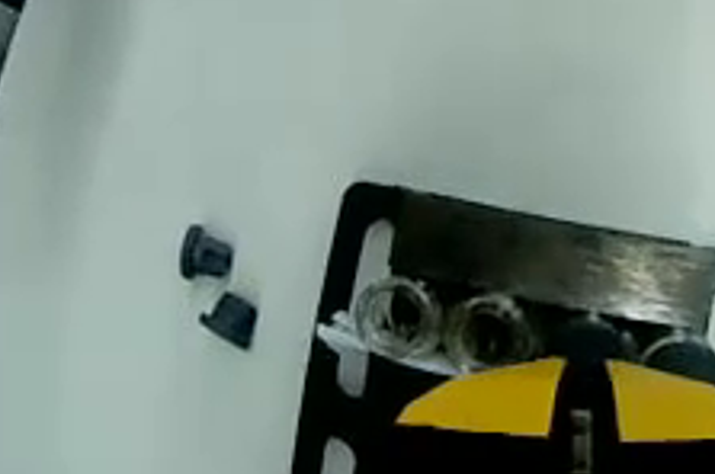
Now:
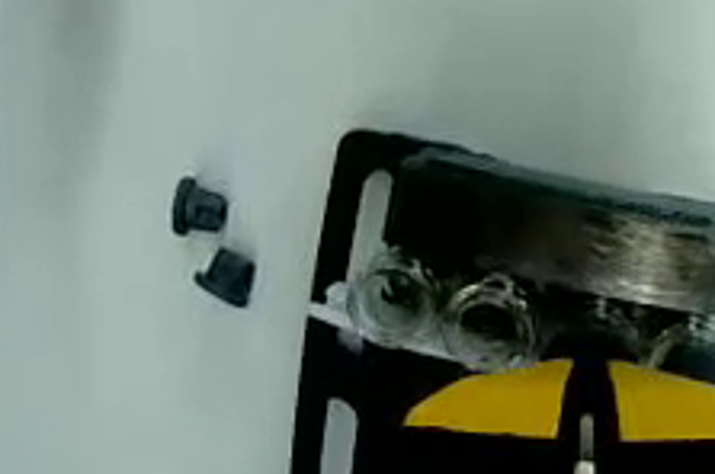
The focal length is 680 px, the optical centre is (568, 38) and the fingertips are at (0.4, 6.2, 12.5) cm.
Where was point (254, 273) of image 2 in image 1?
[257, 317]
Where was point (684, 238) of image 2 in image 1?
[668, 257]
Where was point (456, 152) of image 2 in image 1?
[451, 194]
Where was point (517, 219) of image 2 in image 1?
[513, 242]
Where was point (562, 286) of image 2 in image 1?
[557, 304]
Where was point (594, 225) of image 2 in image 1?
[584, 247]
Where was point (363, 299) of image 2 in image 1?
[369, 315]
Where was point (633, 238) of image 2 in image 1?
[621, 258]
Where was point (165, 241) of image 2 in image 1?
[172, 284]
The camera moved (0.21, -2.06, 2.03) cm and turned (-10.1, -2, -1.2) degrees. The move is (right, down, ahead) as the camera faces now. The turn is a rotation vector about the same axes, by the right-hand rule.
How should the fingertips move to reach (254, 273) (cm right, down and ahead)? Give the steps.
Match in image 1: (257, 317)
Lens distortion: too large to triangulate
Depth: about 18.7 cm
Right of the camera: about -9.8 cm
Down from the camera: about 7.3 cm
From the fingertips = (right, down, depth) - fingertips = (-9.8, 7.3, 18.7) - (0.4, 6.2, 12.5) = (-10.2, 1.1, 6.2) cm
Between the fingers? no
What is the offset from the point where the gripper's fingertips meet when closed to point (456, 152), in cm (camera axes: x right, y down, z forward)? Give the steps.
Match in image 1: (451, 194)
Lens distortion: small
With the camera's turn undone = (451, 194) rotated by (10.1, 2, 1.2) degrees = (476, 69)
Parallax in y = 69 - 152 = -83 px
Pixels from centre = 69 - 38 = 31 px
Depth = (focal length * move down - pixels from centre * move ahead) / parallax = (680 * (-2.06) - 31 * 2.03) / (-83) = (-1400.8 - 62.93) / (-83) = -1463.73 / (-83) = 17.6 cm
Right of the camera = (x - centre x) * depth / focal length = (456 - 568) * 17.6 / 680 = -2.9 cm
Down from the camera = (y - centre y) * depth / focal length = (152 - 38) * 17.6 / 680 = 3.0 cm
From the fingertips = (right, down, depth) - fingertips = (-2.9, 3.0, 17.6) - (0.4, 6.2, 12.5) = (-3.3, -3.2, 5.1) cm
Between the fingers? no
